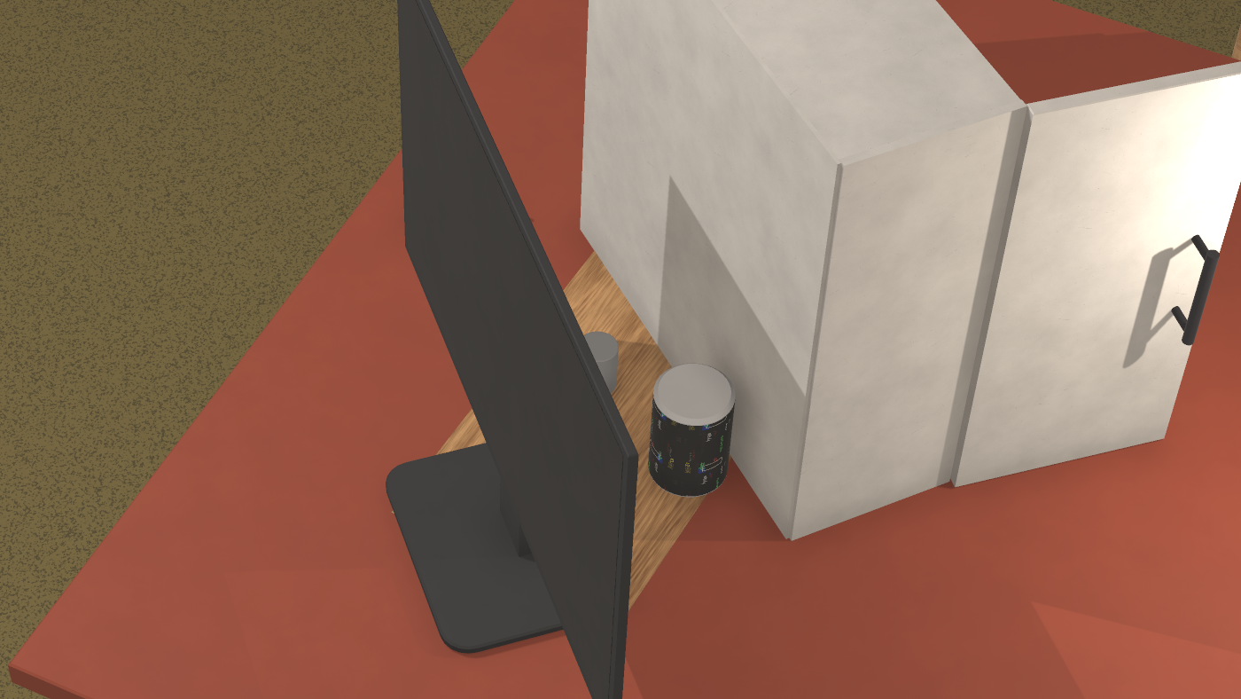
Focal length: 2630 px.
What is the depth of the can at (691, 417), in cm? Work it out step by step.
Real span: about 12.6 cm
Endpoints: (684, 496), (697, 364)
Apparent span = sqrt((697 - 684)^2 + (496 - 364)^2) = 133 px
Distance = focal length * real span / apparent span = 2630 * 12.6 / 133 = 249.2 cm
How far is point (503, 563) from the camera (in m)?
2.351
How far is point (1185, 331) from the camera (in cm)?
231.9
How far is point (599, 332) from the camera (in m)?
2.484
